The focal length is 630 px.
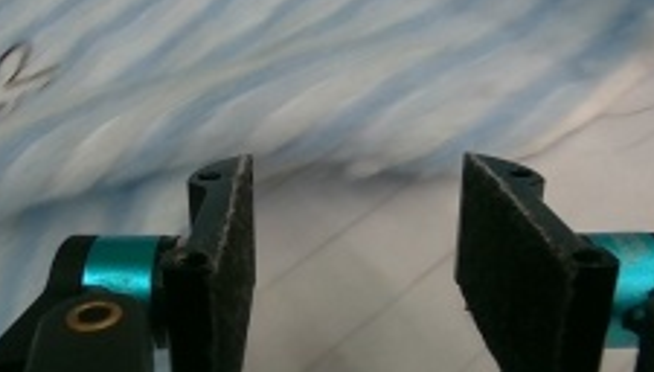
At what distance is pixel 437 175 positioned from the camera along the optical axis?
15.0 cm

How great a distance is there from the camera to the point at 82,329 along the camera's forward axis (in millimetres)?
64

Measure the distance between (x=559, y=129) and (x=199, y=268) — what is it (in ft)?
0.37

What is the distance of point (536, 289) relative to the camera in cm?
7.7

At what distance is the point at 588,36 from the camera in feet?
0.58

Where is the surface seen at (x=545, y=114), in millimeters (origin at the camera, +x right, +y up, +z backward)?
(54, 18, -159)

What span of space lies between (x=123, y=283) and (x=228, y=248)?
0.52 inches

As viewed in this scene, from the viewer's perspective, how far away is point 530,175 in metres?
0.10

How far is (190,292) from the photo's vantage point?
7.1 cm

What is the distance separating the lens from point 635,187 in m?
0.15

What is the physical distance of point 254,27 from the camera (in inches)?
7.06

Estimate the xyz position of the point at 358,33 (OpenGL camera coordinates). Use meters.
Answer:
(0.009, 0.042, -0.176)

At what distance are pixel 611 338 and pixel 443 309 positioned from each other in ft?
0.17

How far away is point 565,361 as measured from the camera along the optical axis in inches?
2.88

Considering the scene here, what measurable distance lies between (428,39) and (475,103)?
2.6 centimetres

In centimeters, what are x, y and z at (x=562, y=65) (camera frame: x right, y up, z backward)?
(6.2, 3.2, -16.9)

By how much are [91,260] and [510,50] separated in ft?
0.43

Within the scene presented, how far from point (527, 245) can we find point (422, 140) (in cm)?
7.5
